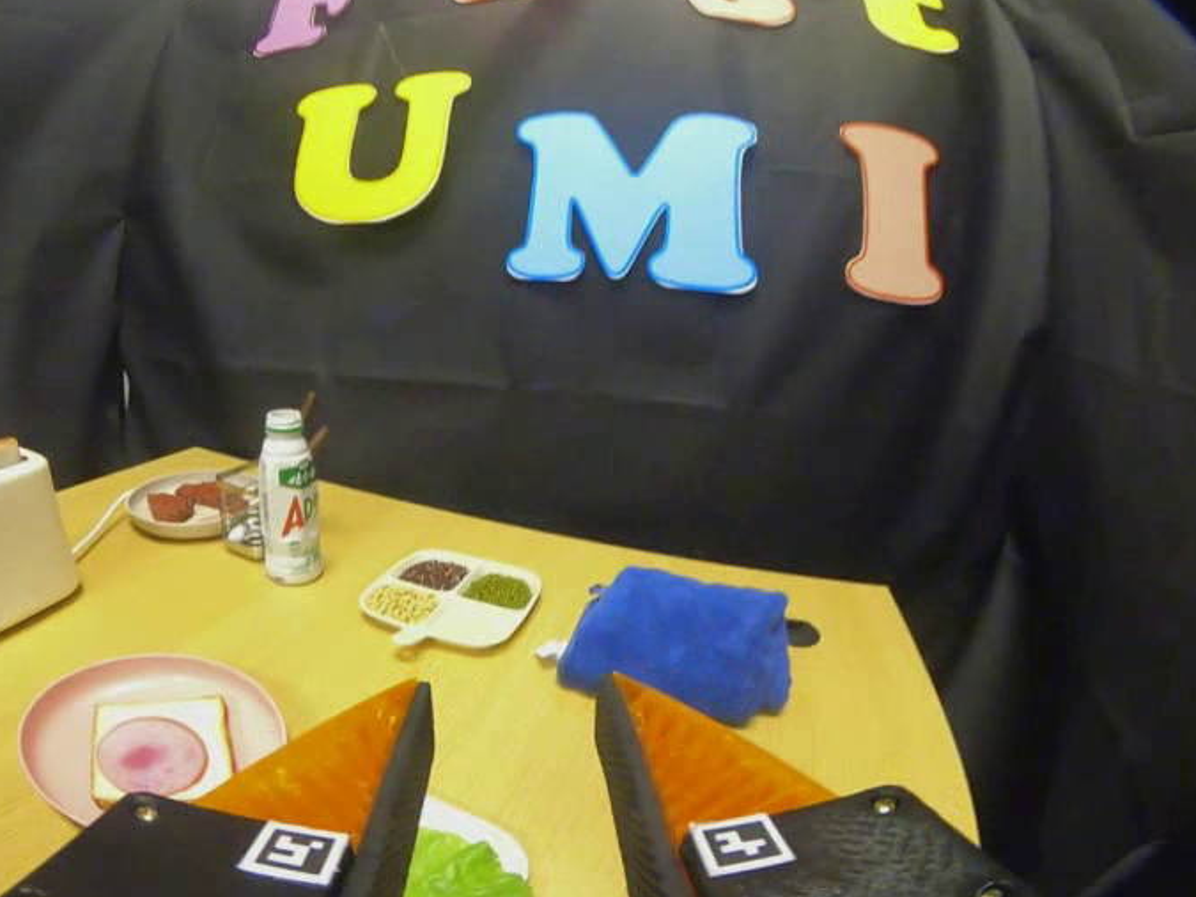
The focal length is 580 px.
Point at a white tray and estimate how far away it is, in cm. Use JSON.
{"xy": [486, 828], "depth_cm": 28.8}
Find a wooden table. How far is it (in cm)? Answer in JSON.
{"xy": [358, 628], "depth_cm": 52.0}
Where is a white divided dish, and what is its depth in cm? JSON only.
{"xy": [450, 598], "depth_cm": 55.6}
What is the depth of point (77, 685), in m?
0.324
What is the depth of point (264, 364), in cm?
93.1
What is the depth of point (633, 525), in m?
0.830
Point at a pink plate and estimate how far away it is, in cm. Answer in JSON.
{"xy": [66, 717], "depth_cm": 29.7}
